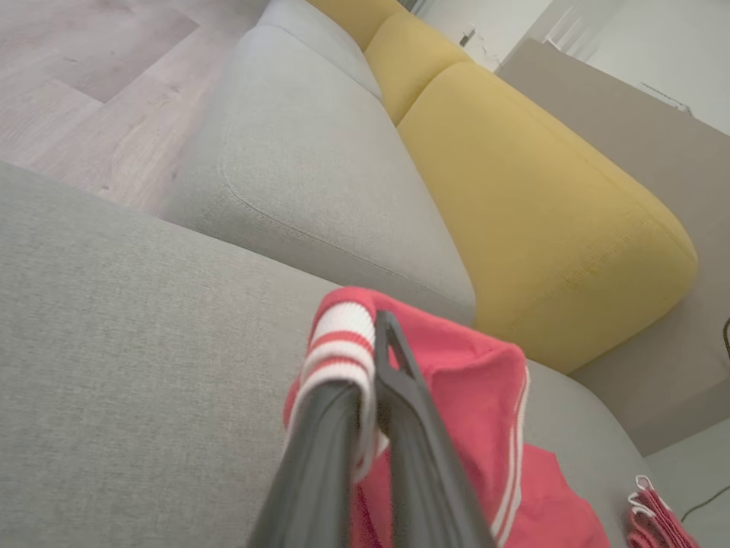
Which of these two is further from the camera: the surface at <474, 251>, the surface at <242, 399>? surface at <474, 251>
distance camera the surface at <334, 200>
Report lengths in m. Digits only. 0.587
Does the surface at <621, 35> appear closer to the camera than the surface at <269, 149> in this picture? no
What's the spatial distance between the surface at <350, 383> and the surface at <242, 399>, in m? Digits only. 0.195
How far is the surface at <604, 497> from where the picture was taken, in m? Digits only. 0.421
